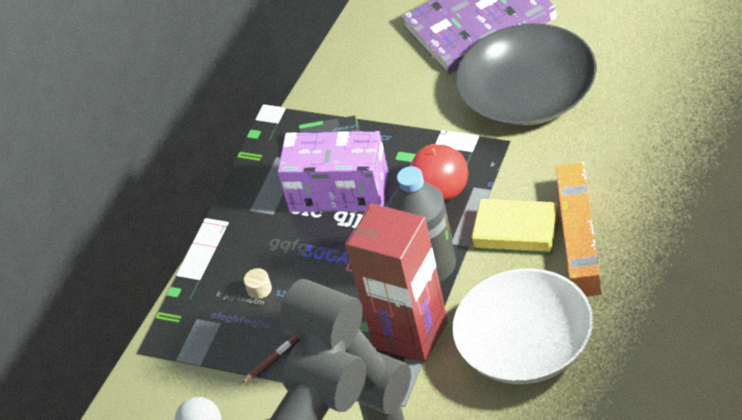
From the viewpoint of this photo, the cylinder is eight feet away.
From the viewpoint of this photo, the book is nine feet away.
